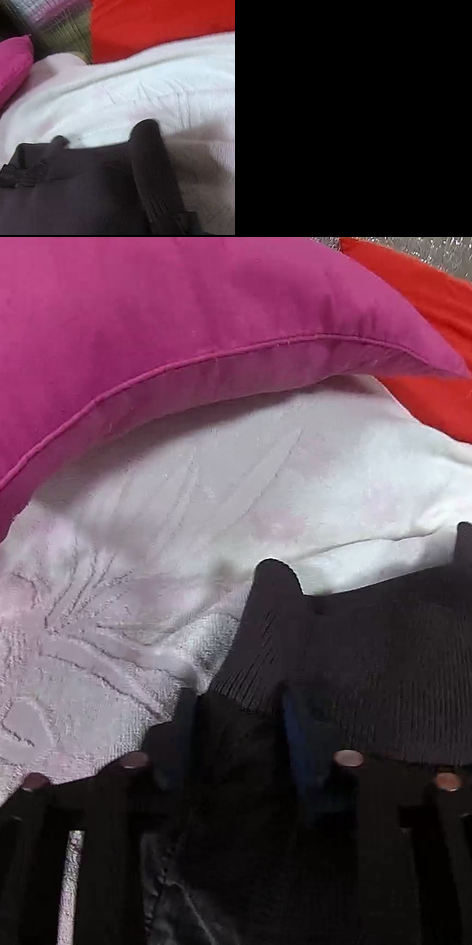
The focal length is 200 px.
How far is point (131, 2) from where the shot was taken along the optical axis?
38.7cm

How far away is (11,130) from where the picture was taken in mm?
349

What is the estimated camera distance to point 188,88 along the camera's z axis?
220 mm

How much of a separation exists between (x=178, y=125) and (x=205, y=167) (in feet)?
0.19

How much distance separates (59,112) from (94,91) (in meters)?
0.07

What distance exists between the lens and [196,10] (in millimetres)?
318

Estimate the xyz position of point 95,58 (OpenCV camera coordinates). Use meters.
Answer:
(-0.057, -0.142, 0.461)

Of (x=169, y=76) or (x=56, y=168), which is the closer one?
(x=56, y=168)

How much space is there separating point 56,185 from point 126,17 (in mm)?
363

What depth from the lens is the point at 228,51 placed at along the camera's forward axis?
237 mm

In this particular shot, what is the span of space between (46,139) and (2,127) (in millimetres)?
144

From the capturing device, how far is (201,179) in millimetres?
139

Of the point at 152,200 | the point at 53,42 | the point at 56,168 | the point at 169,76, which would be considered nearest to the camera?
the point at 152,200

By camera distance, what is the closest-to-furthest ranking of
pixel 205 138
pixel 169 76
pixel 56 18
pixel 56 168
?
pixel 205 138 < pixel 56 168 < pixel 169 76 < pixel 56 18

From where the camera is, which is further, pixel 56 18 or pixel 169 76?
pixel 56 18

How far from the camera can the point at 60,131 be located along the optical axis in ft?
0.95

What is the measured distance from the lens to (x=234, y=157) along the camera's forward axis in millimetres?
137

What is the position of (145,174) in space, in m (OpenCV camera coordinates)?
(0.017, 0.036, 0.121)

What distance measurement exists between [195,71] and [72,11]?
599 mm

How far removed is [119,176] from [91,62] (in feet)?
1.23

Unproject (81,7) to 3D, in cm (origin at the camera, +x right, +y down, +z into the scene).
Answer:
(-15.2, -40.1, 62.9)

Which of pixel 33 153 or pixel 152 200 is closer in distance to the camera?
pixel 152 200

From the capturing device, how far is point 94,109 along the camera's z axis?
0.28 meters
